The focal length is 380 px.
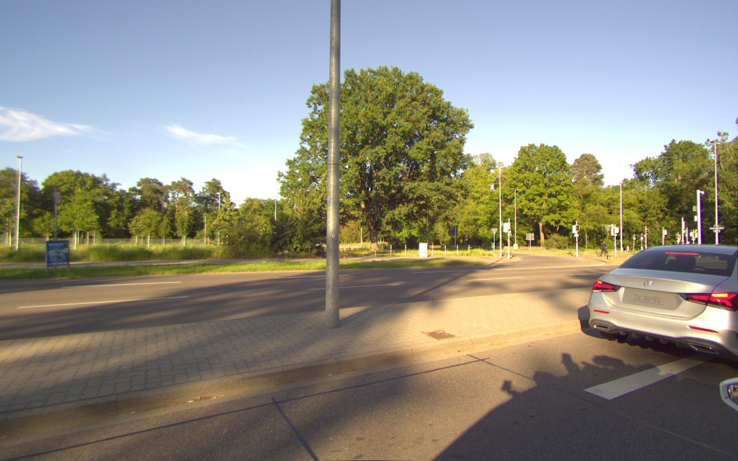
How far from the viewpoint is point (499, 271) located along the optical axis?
16.1 meters

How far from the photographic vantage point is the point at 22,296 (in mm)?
8305

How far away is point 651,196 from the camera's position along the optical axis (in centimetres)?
7196

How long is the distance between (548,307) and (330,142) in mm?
4997

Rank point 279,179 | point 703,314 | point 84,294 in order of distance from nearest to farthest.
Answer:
point 703,314 < point 84,294 < point 279,179

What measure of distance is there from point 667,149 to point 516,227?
32697mm

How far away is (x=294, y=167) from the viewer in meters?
45.0

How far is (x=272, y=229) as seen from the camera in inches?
1036

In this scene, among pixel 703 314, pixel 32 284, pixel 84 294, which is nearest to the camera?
pixel 703 314

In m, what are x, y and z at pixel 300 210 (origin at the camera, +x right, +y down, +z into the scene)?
(-5.15, -1.59, 27.11)

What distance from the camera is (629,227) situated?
247 feet

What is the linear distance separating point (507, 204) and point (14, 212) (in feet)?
260

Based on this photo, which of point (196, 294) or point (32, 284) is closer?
point (196, 294)

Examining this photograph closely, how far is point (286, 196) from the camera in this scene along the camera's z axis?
40.1 metres

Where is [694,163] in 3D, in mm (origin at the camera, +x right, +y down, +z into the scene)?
(53889, -11172, 63260)

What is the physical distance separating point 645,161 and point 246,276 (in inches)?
3607

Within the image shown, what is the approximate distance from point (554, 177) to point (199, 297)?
7781 cm

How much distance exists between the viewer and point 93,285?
33.4 ft

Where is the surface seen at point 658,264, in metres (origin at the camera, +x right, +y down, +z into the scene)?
(3.35, 0.35, 4.42)

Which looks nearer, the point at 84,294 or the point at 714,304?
the point at 714,304

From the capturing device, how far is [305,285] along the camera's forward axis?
10.7 meters

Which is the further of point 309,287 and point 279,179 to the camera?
point 279,179

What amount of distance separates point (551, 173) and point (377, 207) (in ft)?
150
